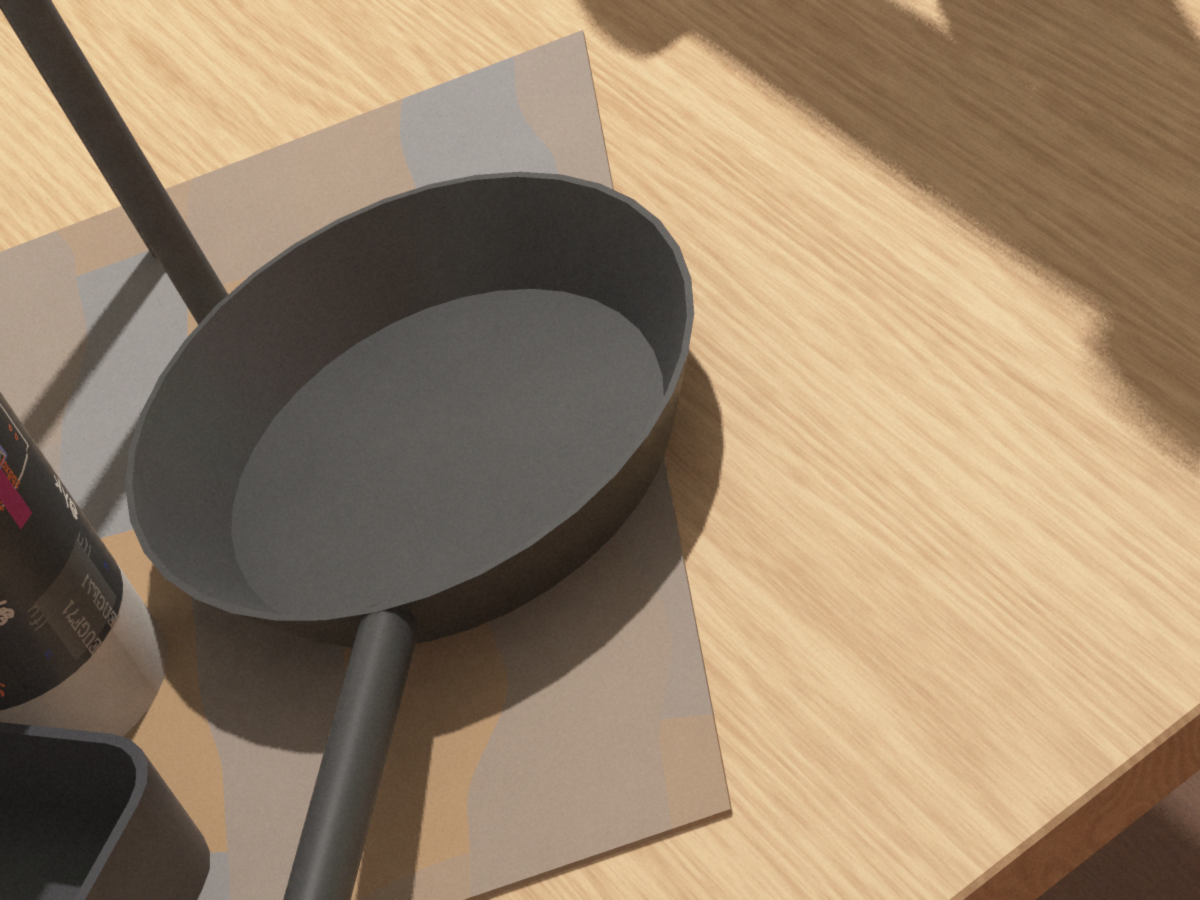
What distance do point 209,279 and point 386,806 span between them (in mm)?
310

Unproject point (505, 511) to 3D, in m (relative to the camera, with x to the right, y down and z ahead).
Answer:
(-0.037, 0.024, 1.323)

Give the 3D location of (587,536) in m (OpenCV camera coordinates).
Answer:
(-0.005, 0.032, 1.274)

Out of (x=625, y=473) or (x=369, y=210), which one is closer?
(x=625, y=473)

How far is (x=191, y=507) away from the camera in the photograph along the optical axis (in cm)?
136.6

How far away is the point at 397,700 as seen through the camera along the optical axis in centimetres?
121.8

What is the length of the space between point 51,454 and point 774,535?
13.98 inches

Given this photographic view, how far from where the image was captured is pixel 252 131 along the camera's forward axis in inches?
62.09

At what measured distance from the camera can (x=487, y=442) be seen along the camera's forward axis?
135.5 cm

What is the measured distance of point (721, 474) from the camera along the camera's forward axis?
4.275 ft

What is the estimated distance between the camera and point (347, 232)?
55.98 inches

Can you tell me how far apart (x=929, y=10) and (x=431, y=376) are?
268 millimetres

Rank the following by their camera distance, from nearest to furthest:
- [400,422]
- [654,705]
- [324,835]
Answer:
[324,835]
[654,705]
[400,422]

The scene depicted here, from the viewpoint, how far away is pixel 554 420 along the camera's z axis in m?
1.349

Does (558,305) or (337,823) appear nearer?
(337,823)

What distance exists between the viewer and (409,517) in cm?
134.1

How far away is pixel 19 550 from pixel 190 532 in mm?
109
